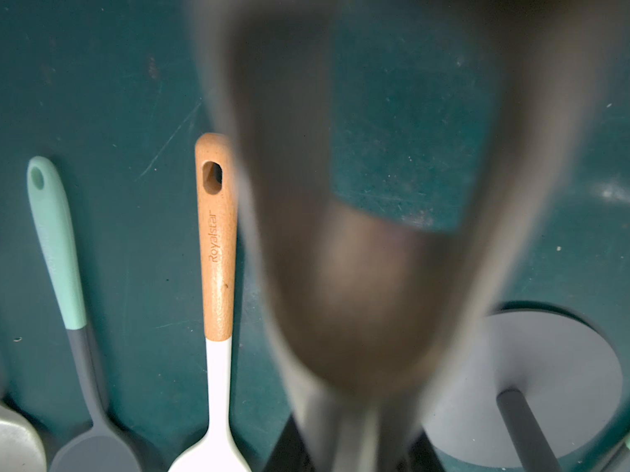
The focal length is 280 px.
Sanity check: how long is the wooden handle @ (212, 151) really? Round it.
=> ~12 cm.
